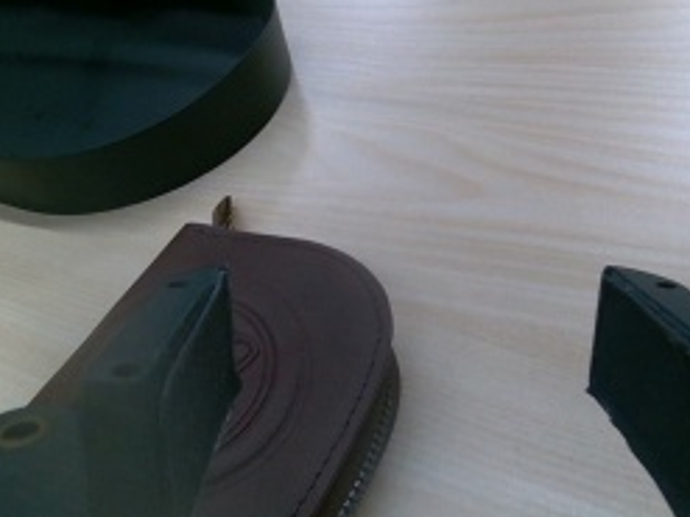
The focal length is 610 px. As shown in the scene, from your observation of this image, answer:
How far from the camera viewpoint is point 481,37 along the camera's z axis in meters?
0.271

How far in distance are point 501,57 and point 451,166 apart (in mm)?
70

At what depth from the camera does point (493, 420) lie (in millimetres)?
159

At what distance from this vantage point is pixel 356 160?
0.234m

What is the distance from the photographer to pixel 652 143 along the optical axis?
0.211 meters

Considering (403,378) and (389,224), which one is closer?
(403,378)

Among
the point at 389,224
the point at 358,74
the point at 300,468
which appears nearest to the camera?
the point at 300,468

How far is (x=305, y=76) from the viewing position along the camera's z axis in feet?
0.905

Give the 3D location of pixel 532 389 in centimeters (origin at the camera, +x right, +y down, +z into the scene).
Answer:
(5.1, 3.6, 16.2)

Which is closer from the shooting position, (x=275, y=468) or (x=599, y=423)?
(x=275, y=468)

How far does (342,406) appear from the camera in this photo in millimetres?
139

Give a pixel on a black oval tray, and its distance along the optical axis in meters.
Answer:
(191,160), 0.237 meters

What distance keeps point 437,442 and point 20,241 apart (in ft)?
0.587

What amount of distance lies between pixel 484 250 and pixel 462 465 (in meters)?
0.071

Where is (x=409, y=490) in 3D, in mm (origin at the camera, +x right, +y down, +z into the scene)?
(16, 58, 151)

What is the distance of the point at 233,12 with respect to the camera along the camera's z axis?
1.041 feet

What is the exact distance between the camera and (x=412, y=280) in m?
0.193

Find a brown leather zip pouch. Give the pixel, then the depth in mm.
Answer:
[308,384], 144 mm

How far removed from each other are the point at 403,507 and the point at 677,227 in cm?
12.0
